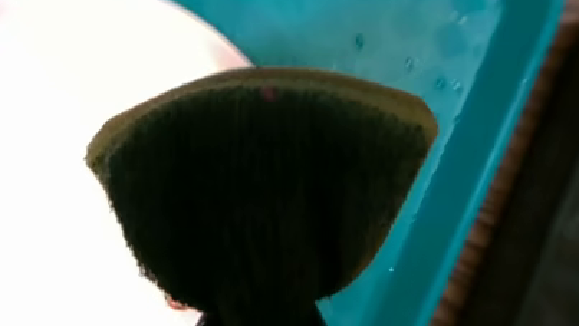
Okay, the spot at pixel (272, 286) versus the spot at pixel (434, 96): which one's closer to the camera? spot at pixel (272, 286)
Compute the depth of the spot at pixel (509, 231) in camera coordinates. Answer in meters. 0.179
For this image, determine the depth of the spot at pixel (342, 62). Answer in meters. 0.177
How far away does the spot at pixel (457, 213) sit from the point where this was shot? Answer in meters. 0.171
